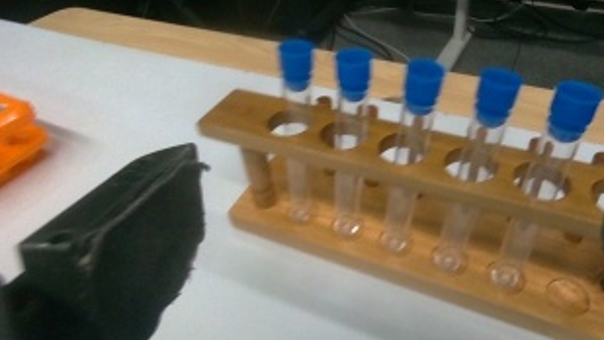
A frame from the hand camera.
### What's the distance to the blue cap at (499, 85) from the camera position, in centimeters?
Maybe 15.9 cm.

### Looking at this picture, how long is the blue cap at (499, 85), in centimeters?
I'd say 2.2 cm.

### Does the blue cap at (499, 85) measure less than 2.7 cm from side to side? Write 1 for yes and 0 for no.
1

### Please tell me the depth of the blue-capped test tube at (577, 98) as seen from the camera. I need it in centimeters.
It's about 15.1 cm away.

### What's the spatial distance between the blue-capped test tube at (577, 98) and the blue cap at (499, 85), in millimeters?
Roughly 27 mm in a straight line.

